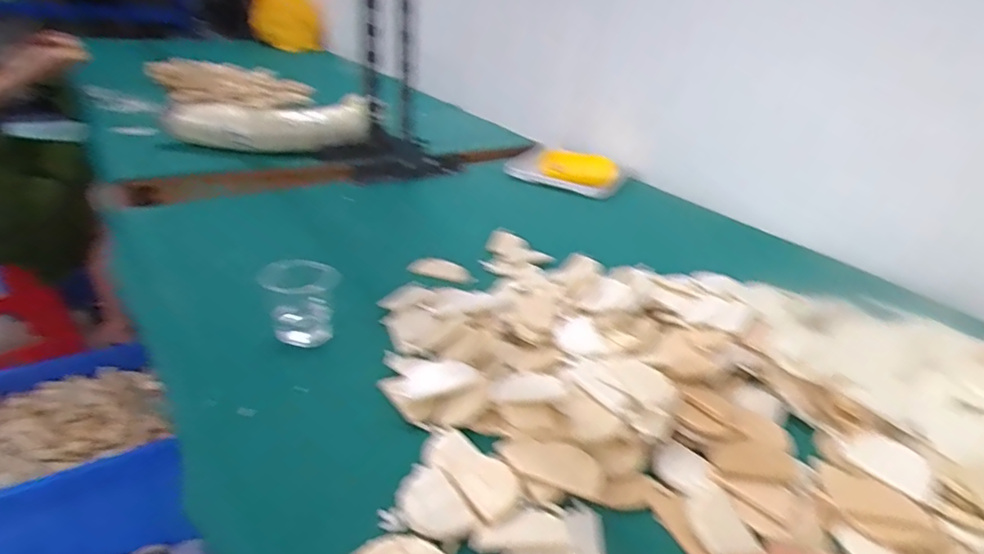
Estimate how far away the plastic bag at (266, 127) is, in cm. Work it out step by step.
Edge pixels: (167, 131), (371, 120)
Real size ≈ 43.6 cm
Size in the image = √((371 - 167)² + (131 - 120)²) = 204 px
Focal length ≈ 590 px
Distance = focal length · real size / size in the image = 590 · 43.6 / 204 = 126.1 cm
